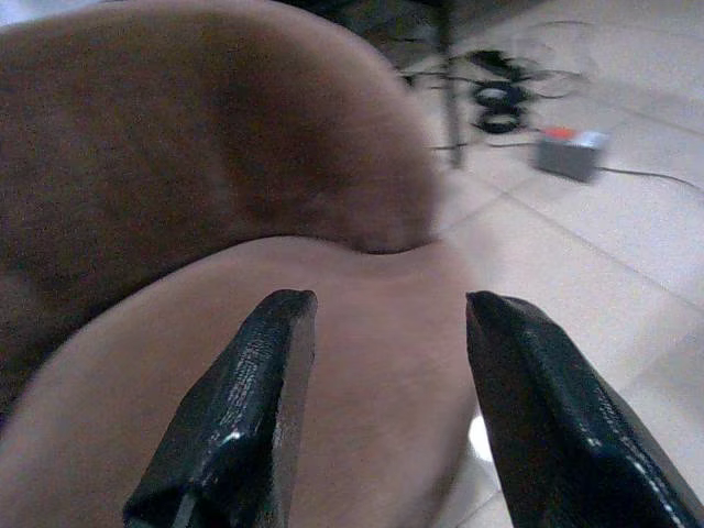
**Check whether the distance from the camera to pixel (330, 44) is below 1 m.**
Yes.

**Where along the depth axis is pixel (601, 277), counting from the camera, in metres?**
0.982 m.

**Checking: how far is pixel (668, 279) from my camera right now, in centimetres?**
94.3 cm.

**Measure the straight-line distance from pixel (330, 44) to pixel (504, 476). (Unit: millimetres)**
559 mm.

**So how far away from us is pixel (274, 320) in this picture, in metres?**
0.079 m.

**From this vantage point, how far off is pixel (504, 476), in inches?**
3.1 in.

